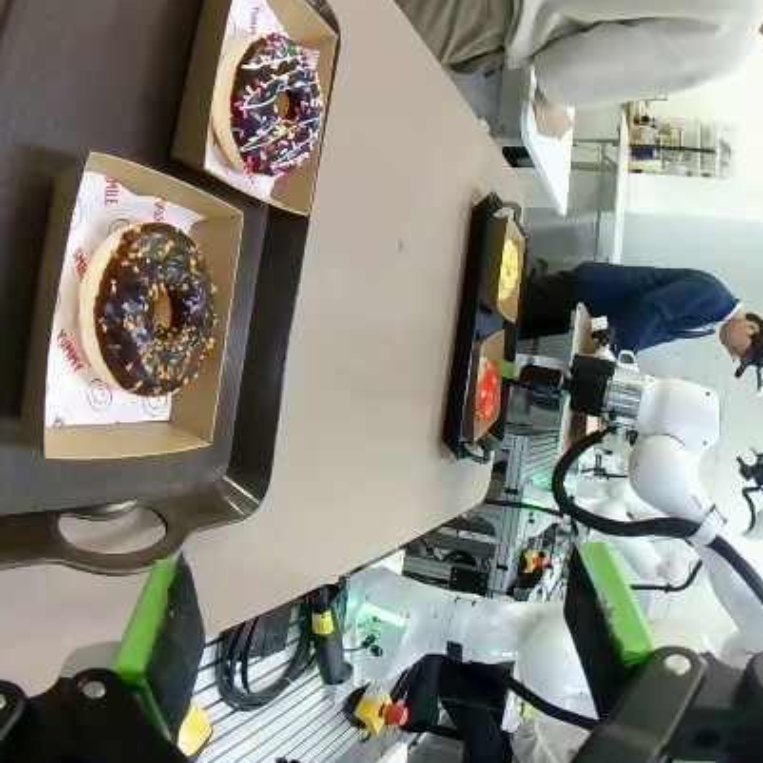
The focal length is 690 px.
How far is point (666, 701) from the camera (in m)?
0.087
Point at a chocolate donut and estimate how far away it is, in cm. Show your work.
Pixel: (147, 286)
Endpoints: (140, 225), (153, 394)
Size in the image = √((153 − 140)² + (394 − 225)²) = 169 px
Real size ≈ 8.9 cm
Depth = focal length × real size ÷ size in the image = 690 × 8.9 ÷ 169 = 36.3 cm
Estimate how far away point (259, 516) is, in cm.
54.4
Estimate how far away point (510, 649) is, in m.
1.074
